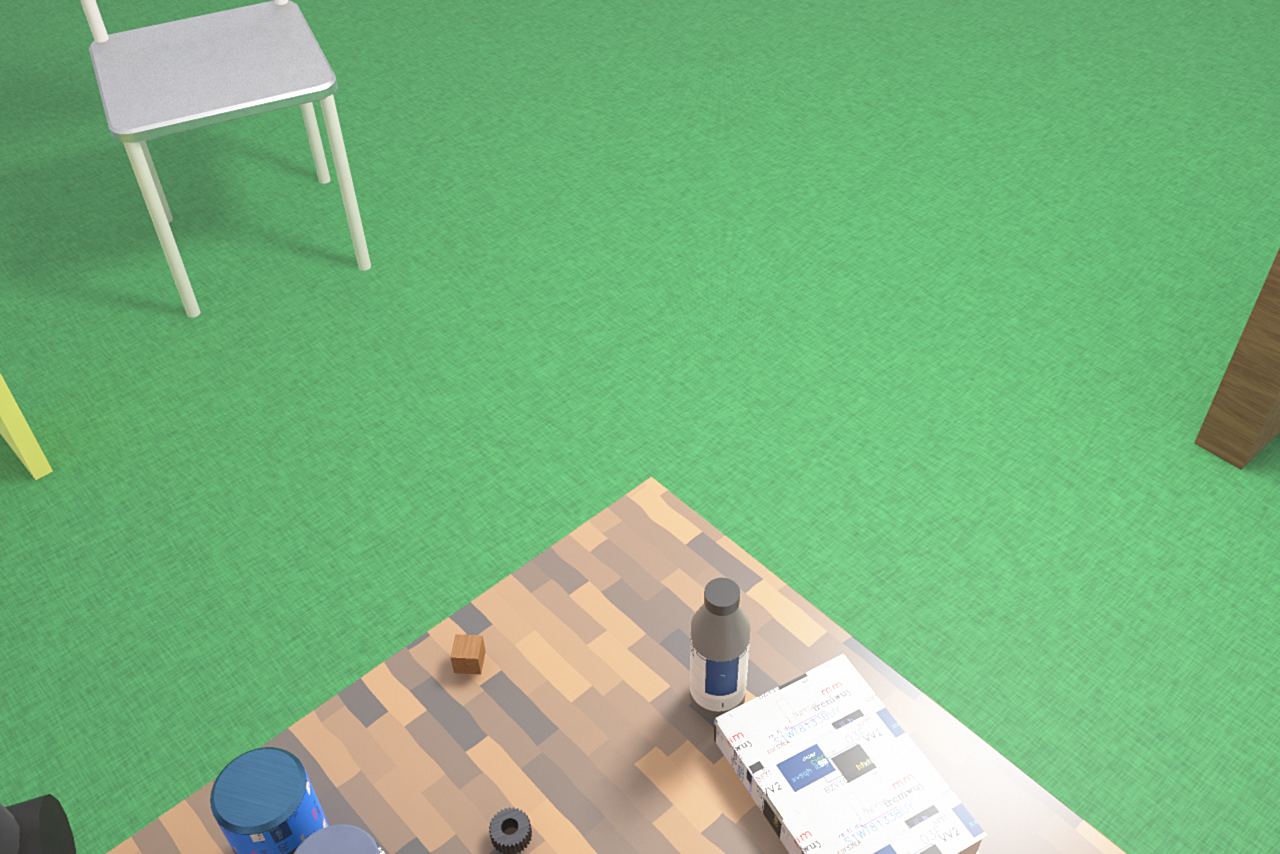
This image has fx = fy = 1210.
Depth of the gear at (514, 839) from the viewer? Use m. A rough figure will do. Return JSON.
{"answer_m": 1.01}

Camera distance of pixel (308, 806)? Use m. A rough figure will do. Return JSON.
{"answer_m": 0.96}

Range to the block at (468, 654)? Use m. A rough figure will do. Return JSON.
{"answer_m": 1.13}

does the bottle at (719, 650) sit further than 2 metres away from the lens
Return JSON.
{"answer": false}

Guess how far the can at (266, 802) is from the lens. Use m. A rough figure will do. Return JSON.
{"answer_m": 0.94}

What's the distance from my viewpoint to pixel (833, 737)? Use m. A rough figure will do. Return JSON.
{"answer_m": 1.05}

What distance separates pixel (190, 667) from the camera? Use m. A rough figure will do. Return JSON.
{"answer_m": 1.99}

